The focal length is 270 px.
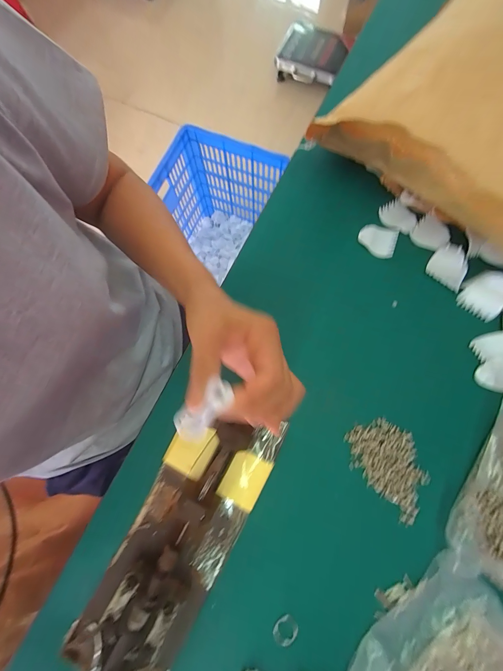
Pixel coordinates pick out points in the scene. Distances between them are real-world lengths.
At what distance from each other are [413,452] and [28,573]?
596 mm

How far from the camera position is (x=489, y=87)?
0.285 m

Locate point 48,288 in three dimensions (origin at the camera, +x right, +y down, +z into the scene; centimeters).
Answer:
(-14.5, -3.4, 19.5)

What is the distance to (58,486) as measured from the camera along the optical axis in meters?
0.404

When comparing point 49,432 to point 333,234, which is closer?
point 49,432

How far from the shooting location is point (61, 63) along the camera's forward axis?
0.228 m

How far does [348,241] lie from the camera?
35.7 centimetres

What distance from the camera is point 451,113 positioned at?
0.292 m

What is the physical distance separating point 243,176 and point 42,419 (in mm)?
910

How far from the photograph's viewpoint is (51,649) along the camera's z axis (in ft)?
0.830

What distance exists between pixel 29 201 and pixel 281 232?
10.48 inches

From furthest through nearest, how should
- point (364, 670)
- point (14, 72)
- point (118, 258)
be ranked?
point (118, 258) → point (364, 670) → point (14, 72)

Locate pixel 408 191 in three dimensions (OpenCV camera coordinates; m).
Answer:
(0.196, -0.180, 0.339)

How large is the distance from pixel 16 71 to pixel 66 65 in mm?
59

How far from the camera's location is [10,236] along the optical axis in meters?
0.172

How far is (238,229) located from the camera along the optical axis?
108.1 cm

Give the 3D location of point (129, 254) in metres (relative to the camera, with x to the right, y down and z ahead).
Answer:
(-0.149, -0.099, 0.331)

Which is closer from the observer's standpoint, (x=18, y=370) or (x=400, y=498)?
(x=18, y=370)

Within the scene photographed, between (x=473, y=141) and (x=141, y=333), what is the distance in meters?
0.441

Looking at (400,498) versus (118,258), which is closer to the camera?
(400,498)

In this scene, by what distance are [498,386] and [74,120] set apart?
49.9 centimetres

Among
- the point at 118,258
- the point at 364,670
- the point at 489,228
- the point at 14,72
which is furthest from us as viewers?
the point at 118,258

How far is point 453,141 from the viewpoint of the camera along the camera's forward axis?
0.297 meters
